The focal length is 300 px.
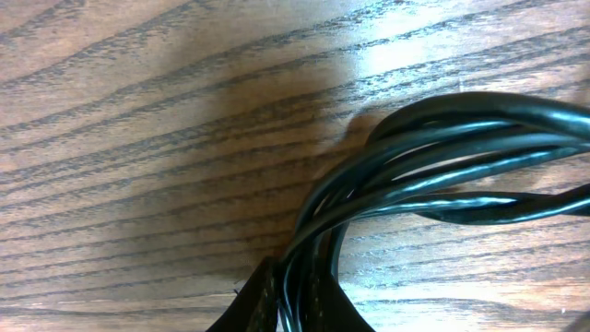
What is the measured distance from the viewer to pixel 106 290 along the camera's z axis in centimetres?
10.1

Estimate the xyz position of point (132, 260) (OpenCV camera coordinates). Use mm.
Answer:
(-54, 31, 98)

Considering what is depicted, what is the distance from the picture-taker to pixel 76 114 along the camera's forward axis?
3.43 inches

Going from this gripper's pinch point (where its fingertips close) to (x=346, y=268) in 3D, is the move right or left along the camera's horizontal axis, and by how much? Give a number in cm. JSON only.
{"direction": "right", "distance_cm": 1.7}

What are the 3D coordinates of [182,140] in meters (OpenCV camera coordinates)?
(-0.033, -0.008, 0.088)

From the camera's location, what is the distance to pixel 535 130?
0.08 m

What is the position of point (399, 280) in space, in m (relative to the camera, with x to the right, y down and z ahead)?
(0.034, 0.037, 0.097)

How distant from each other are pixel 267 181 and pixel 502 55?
0.242 ft

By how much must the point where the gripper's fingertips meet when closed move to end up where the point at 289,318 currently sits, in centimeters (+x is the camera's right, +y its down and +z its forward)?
(-0.1, 1.5, 0.0)

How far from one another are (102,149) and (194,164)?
2.8 cm

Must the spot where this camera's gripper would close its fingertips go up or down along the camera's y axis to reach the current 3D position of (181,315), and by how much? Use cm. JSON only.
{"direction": "down", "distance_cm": 1.8}

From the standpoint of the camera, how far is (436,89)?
3.26 inches

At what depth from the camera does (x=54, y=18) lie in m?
0.08

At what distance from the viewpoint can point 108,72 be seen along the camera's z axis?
0.276ft

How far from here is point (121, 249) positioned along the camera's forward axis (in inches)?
3.81

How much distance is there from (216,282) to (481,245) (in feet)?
0.28

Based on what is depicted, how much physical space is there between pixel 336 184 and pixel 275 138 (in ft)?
0.07

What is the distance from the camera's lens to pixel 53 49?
0.08 meters

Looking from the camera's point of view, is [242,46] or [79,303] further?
[79,303]

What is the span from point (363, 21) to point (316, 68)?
17mm

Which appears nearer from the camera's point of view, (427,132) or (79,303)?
(427,132)

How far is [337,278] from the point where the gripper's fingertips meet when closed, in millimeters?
15

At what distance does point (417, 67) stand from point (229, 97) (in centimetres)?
5.3

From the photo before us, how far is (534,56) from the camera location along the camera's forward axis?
8.0 cm
